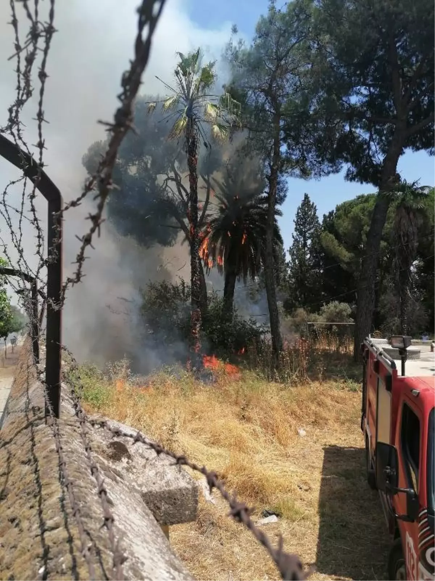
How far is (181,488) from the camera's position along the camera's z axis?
2822mm

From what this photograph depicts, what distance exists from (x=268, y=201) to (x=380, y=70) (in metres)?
5.27

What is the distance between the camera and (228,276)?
19.4 meters

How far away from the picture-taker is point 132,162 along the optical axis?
20656mm

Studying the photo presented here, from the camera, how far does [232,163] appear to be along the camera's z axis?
58.9 ft

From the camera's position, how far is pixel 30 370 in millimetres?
3670

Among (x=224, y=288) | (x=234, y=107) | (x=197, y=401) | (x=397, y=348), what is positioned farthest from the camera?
(x=224, y=288)

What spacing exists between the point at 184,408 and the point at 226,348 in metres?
8.25

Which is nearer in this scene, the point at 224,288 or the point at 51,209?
the point at 51,209

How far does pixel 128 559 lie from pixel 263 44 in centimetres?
1726

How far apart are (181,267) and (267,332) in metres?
6.21

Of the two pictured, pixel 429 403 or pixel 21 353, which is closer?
pixel 429 403

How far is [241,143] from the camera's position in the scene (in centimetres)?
1730

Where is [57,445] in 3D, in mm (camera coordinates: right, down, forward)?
(-550, 533, 1681)

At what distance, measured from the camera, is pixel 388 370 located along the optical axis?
3.91m

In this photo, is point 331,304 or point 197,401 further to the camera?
point 331,304

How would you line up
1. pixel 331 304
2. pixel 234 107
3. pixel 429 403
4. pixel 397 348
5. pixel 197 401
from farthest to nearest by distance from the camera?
pixel 331 304
pixel 234 107
pixel 197 401
pixel 397 348
pixel 429 403

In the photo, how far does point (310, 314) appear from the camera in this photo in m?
27.0

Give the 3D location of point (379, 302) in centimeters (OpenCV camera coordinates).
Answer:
(747, 54, 2252)

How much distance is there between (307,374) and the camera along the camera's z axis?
40.5 ft

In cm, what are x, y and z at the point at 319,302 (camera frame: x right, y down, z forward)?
(562, 65, 2695)

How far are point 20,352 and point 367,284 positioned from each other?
424 inches

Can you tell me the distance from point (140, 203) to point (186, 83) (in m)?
7.16
